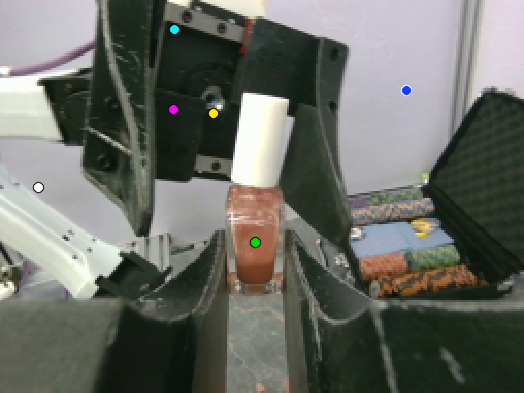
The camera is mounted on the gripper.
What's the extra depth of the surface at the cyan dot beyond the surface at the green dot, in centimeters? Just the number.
7.3
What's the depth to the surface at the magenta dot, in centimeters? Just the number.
19.3
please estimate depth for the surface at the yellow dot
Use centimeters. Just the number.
21.7
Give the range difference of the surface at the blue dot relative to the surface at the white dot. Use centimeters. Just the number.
12.6
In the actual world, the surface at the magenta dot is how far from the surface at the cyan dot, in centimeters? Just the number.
4.3
